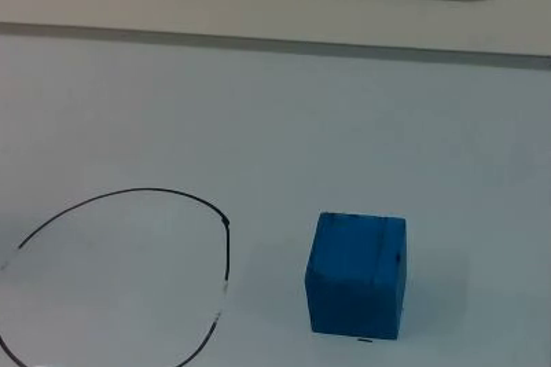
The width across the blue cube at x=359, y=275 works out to 5.2 cm.
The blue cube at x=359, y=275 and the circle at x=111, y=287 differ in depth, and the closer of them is the blue cube.
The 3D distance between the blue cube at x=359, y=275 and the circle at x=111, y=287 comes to 16.5 cm.
